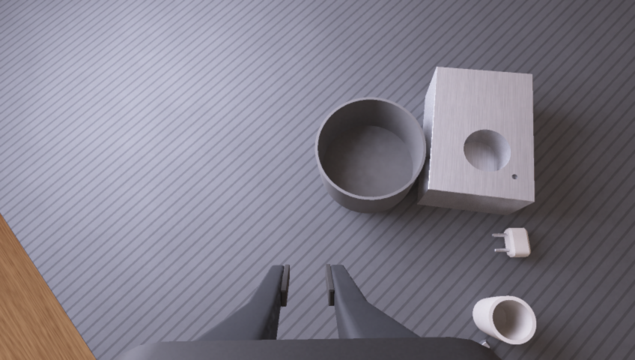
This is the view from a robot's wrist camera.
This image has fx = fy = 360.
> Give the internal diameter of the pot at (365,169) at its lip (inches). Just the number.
5
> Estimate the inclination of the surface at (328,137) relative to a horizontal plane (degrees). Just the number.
89
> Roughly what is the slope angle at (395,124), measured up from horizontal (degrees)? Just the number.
90
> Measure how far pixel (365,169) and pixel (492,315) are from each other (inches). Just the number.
9
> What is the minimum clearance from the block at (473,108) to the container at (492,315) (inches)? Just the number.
4
